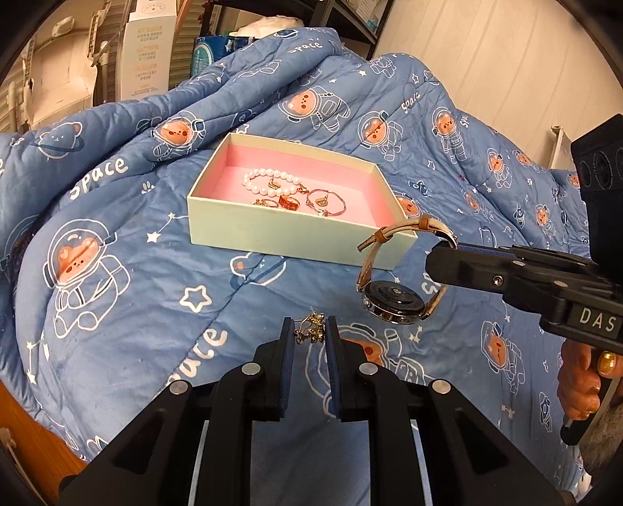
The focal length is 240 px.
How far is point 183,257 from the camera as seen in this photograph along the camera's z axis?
0.564 feet

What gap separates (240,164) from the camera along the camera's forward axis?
284 millimetres

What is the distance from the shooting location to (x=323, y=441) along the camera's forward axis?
0.372ft

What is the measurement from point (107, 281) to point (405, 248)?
256 mm

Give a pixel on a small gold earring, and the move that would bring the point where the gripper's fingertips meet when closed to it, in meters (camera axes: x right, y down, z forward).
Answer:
[310, 331], offset (0.000, 0.001, -0.009)

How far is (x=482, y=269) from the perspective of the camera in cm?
8.9

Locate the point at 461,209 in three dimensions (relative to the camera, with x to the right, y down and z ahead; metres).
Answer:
(0.309, -0.109, 0.413)

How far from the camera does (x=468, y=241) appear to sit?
330mm

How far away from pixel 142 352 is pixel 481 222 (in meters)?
0.539

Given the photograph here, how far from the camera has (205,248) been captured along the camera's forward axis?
186 mm

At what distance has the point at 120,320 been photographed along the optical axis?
11.8 cm

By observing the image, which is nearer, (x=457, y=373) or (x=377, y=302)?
(x=377, y=302)

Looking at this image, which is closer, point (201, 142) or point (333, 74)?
point (201, 142)

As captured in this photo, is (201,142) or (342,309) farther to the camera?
(201,142)

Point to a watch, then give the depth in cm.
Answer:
[393,300], 13.0 cm

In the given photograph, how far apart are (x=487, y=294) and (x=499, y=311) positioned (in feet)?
0.107

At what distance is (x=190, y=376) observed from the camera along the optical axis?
4.65 inches

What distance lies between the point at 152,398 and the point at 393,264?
9.04 inches

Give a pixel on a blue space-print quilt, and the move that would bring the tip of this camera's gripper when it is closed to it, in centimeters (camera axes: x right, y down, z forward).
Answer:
(117, 296), offset (-13.7, -1.1, -0.4)

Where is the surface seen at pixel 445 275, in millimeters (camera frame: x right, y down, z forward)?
(67, 7, 106)
